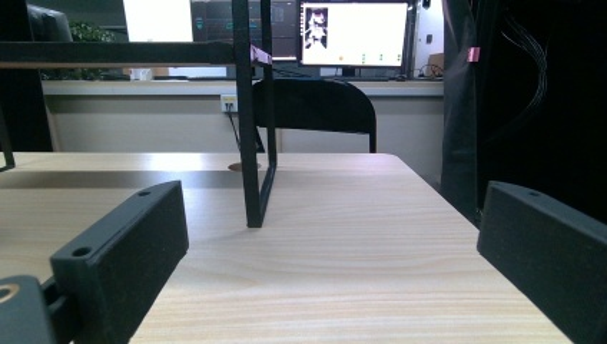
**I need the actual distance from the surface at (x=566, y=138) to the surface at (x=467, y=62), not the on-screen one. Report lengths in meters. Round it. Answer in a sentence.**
The surface at (x=467, y=62) lies at a distance from the surface at (x=566, y=138) of about 0.4 metres.

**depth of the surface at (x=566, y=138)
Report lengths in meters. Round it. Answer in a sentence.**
The camera sees the surface at (x=566, y=138) at a depth of 1.0 metres.

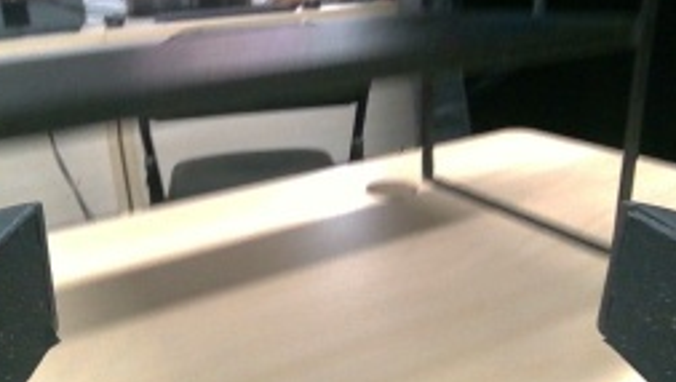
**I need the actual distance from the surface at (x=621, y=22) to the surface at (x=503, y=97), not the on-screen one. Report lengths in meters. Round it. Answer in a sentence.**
The surface at (x=503, y=97) lies at a distance from the surface at (x=621, y=22) of about 1.3 metres.

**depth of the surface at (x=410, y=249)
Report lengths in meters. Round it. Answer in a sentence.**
The camera sees the surface at (x=410, y=249) at a depth of 0.5 metres.

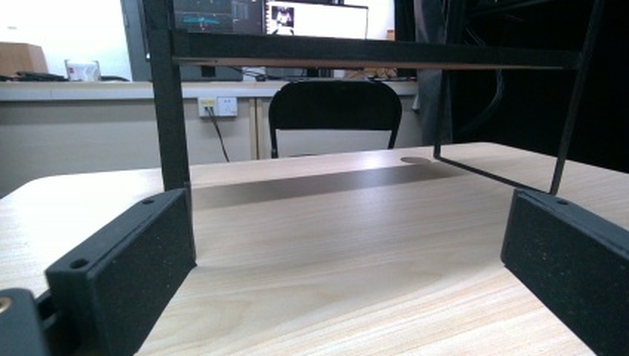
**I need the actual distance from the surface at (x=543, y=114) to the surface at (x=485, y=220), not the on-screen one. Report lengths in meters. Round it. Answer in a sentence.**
The surface at (x=485, y=220) lies at a distance from the surface at (x=543, y=114) of about 1.2 metres.

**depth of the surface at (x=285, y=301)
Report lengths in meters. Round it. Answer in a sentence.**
The camera sees the surface at (x=285, y=301) at a depth of 0.2 metres.

